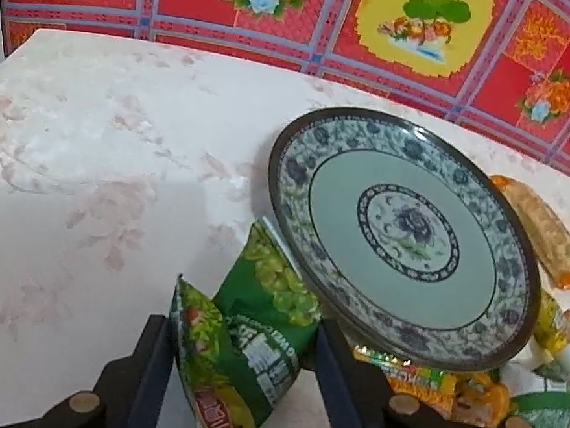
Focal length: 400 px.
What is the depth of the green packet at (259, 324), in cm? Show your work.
Actual size ≈ 4.7 cm
Opposite edges: (181, 380), (308, 291)
Size in pixels = sqrt((308 - 181)^2 + (380 - 291)^2) = 155 px
Distance from the camera = focal length * actual size / size in pixels = 400 * 4.7 / 155 = 12.1 cm
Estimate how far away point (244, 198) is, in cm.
19.7
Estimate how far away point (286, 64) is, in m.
0.320
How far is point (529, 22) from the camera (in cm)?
24.5
